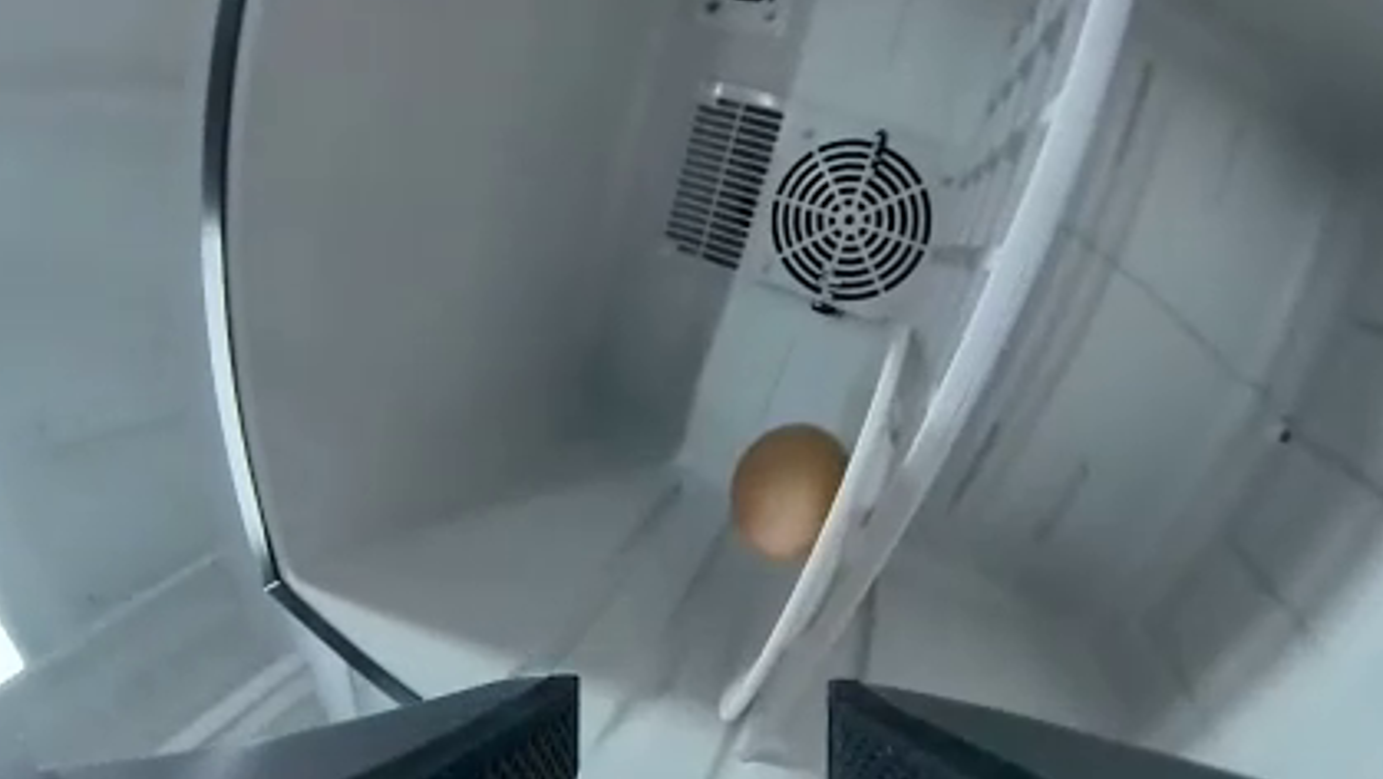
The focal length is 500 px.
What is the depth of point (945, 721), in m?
0.075
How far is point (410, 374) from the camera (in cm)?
19.9
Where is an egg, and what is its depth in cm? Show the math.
Position in the image: (787, 490)
Endpoints: (756, 551), (810, 423)
Apparent span = √((810 − 756)² + (551 − 423)²) = 139 px
Real span ≈ 4.7 cm
Distance = focal length × real span ÷ apparent span = 500 × 4.7 ÷ 139 = 16.9 cm
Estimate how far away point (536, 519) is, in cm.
24.3
